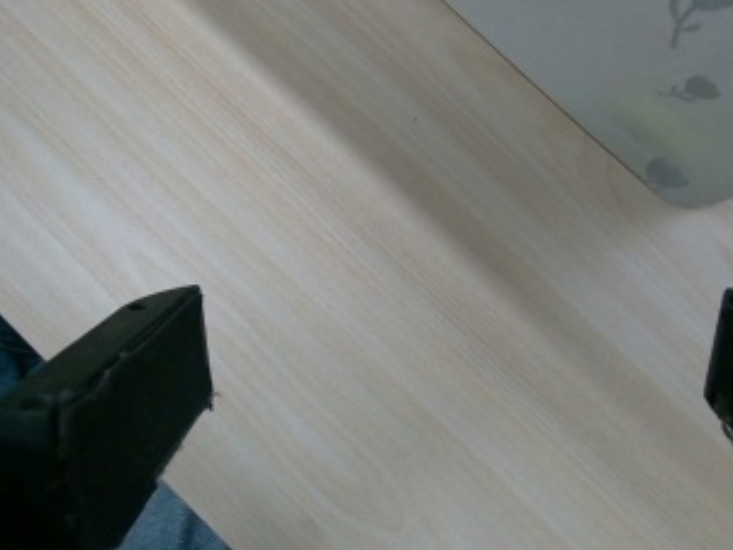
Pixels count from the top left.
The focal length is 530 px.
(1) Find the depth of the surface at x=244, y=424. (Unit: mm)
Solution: 248
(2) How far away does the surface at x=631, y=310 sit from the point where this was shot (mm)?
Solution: 236
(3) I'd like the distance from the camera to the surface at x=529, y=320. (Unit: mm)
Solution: 240
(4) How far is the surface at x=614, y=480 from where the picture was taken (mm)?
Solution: 232
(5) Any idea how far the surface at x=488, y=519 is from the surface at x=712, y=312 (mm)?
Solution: 141
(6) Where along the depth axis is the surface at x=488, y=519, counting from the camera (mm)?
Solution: 236
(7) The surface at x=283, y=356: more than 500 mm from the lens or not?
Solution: no
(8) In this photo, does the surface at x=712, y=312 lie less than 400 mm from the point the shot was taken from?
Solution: yes
